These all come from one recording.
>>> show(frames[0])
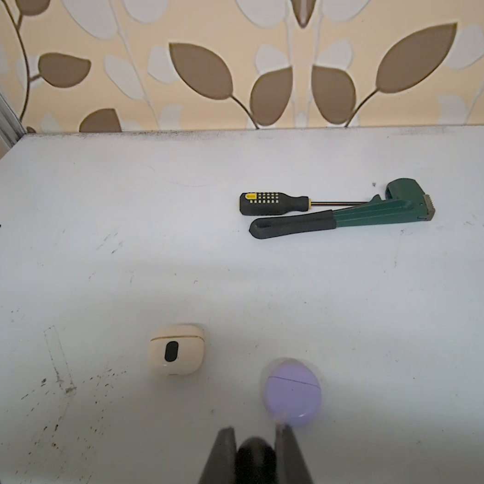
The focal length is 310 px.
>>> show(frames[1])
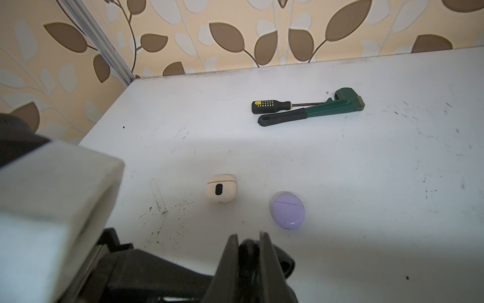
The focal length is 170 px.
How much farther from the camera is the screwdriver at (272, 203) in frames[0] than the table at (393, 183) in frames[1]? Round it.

13 centimetres

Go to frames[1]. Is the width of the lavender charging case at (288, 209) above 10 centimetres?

no

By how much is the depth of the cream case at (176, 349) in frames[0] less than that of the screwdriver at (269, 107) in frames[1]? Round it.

10 centimetres

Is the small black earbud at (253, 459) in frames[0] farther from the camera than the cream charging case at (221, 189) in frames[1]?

no

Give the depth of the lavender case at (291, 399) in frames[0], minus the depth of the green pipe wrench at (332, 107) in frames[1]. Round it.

-10 centimetres

